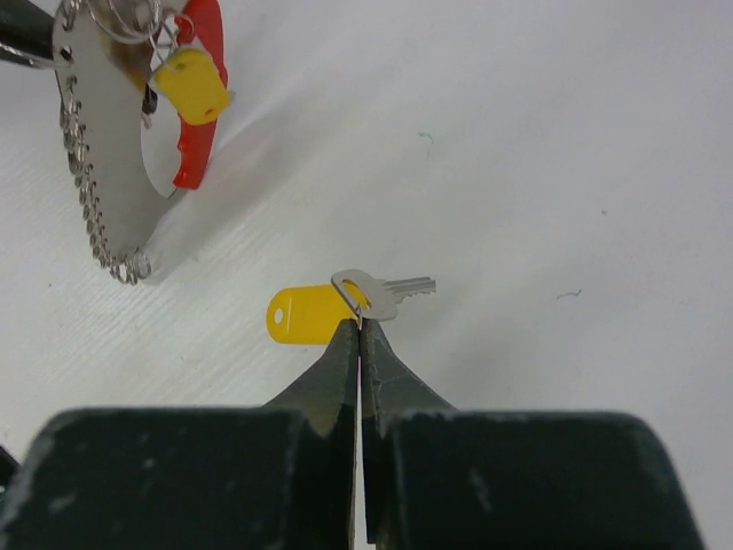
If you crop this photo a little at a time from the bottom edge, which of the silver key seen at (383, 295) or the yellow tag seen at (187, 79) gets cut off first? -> the silver key
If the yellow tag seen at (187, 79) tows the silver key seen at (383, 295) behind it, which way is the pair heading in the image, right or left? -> left
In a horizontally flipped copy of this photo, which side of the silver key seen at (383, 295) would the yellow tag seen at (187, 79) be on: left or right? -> right
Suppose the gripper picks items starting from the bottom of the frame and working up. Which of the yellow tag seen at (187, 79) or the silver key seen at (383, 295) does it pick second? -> the yellow tag
